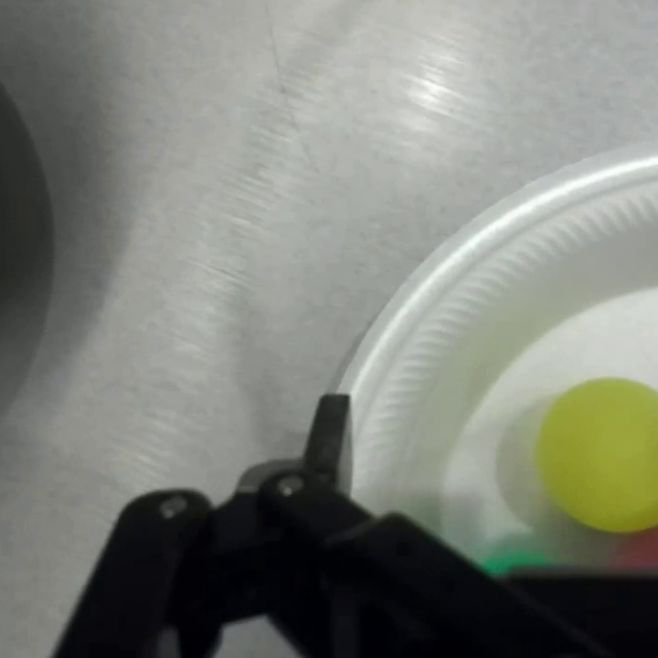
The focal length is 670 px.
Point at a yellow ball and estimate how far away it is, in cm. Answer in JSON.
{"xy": [613, 446], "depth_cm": 16.3}
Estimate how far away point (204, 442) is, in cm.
21.1
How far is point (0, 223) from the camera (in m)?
0.224
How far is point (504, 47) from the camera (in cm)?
20.8
